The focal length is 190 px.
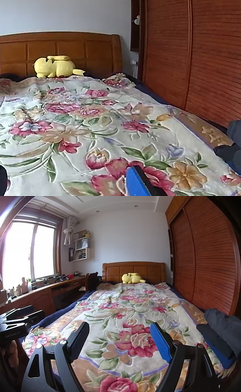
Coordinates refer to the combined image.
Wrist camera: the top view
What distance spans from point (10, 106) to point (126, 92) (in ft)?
2.847

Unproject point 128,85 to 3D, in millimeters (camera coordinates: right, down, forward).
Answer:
(75, -122, 1810)

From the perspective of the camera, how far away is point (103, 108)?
113.9 centimetres

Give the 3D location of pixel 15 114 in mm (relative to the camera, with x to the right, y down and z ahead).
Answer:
(-558, 80, 921)

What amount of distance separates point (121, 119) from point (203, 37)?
2.469ft

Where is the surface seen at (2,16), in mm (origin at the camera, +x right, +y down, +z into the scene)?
(-1171, -919, 1644)

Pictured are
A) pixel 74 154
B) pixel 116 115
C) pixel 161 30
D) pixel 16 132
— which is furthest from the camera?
pixel 161 30

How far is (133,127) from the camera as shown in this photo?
0.926 metres

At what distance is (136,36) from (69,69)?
944mm

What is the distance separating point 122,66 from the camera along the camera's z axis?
7.229ft

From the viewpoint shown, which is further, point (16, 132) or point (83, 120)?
point (83, 120)

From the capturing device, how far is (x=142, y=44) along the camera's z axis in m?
1.872

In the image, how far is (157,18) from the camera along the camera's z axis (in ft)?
5.311

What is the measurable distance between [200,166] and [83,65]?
5.219 feet

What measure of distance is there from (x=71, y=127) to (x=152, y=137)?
373 millimetres

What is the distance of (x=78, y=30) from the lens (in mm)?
2020

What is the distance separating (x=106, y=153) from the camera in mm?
686

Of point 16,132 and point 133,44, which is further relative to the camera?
point 133,44

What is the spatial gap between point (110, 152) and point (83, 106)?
532mm

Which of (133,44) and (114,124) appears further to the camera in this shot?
(133,44)

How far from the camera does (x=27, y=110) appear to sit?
1007 millimetres

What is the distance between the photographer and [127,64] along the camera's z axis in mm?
2292

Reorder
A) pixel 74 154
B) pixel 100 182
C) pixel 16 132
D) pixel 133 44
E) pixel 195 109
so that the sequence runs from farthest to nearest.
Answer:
1. pixel 133 44
2. pixel 195 109
3. pixel 16 132
4. pixel 74 154
5. pixel 100 182
